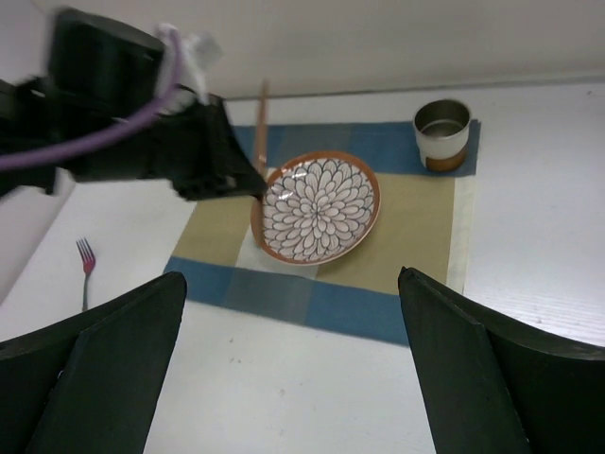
Using depth, how far is pixel (224,74) from pixel (503,137)?
Answer: Approx. 55.3 centimetres.
Quick check: how far is pixel (291,294) from pixel (140,229)?
Answer: Approx. 35.3 centimetres.
What depth would a depth sensor at the camera report for pixel (140,229)?
Answer: Approx. 71.0 centimetres.
Measure pixel (15,238) to pixel (576,316), straight line.
Answer: Approx. 97.0 centimetres.
Looking at this photo, what's the depth of pixel (291,294)?
Answer: Approx. 54.0 centimetres.
what is distance of pixel (574,432) to the camera
Answer: Approx. 5.7 centimetres.
From this vantage point, how far off is pixel (15,238)?
Answer: Approx. 76.1 centimetres.
